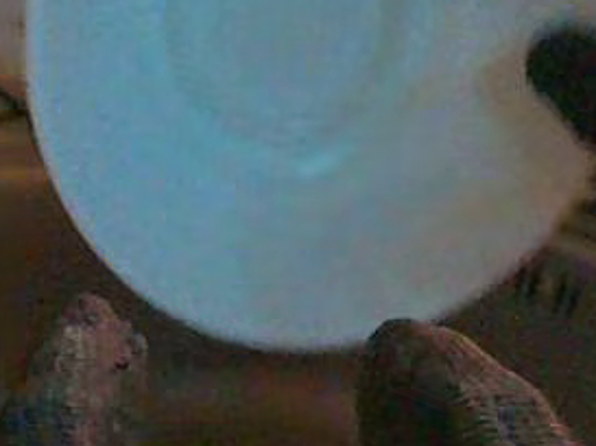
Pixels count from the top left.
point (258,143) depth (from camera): 276 millimetres
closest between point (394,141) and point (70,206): Point (70,206)
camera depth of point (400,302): 267 millimetres
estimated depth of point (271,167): 277 millimetres
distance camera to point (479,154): 278 millimetres
